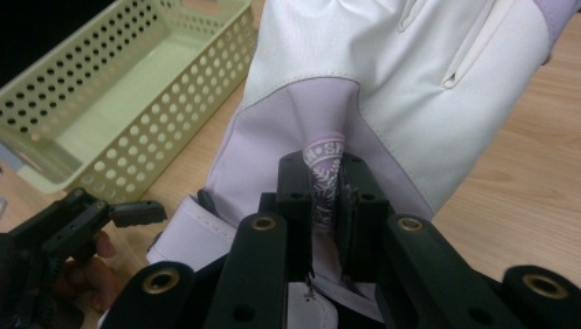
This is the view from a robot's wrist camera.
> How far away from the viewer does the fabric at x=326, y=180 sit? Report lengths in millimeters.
Its depth is about 94mm.
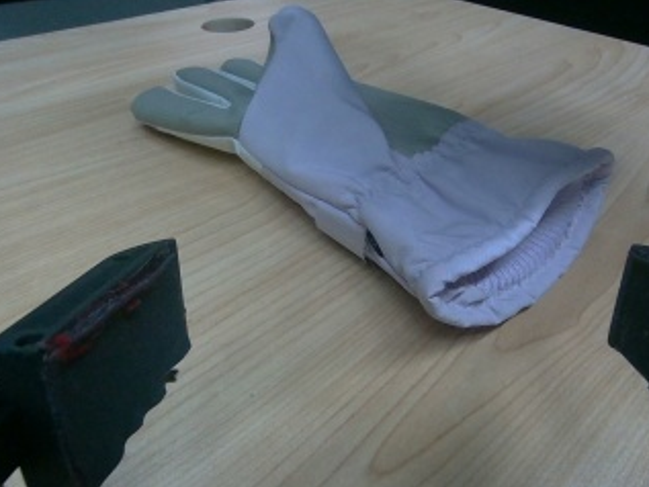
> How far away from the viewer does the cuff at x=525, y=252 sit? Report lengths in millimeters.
Its depth is about 158mm.
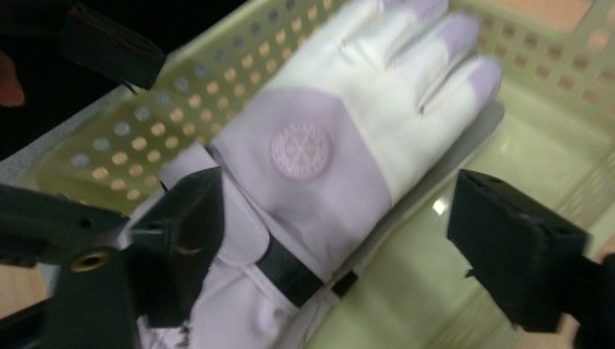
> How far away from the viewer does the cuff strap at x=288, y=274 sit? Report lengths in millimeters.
Its depth is about 143mm.
